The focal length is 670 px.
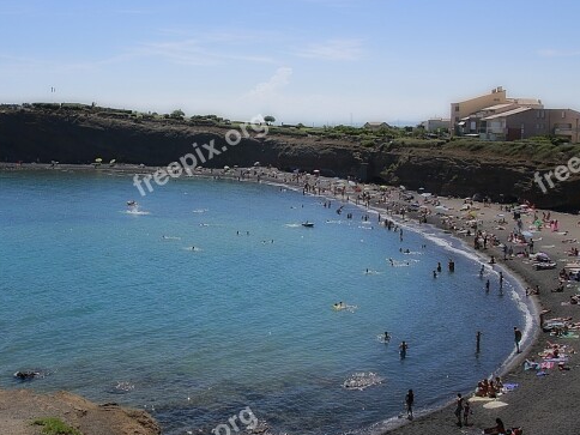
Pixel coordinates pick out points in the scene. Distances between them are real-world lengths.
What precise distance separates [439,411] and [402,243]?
3840 centimetres

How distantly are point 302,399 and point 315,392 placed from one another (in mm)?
1046

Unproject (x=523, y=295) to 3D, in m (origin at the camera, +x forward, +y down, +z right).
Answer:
(49.20, 5.44, 16.27)

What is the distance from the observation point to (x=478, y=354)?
37.8m

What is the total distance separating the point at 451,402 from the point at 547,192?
179 ft

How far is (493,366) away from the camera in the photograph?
36060 millimetres

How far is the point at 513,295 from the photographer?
49.4 meters

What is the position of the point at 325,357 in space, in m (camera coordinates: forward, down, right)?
(36.65, 7.51, 1.84)

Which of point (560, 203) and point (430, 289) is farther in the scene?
point (560, 203)

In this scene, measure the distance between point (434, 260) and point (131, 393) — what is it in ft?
120

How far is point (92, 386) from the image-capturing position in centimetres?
3114

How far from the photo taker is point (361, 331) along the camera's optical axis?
41.3 metres

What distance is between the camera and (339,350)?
37824 millimetres

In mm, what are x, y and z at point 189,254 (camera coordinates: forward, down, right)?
(61196, 3416, -9229)

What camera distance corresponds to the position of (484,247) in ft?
211

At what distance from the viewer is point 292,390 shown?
32171mm

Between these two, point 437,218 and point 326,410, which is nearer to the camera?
point 326,410

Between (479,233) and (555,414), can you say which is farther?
(479,233)

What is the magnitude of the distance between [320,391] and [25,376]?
14.1 m

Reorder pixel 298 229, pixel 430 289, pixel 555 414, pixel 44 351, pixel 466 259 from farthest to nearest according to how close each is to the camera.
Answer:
1. pixel 298 229
2. pixel 466 259
3. pixel 430 289
4. pixel 44 351
5. pixel 555 414

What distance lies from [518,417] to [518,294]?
21.6 meters

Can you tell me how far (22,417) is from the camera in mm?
18710

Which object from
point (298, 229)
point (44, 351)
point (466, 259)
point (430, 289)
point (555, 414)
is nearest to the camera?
point (555, 414)
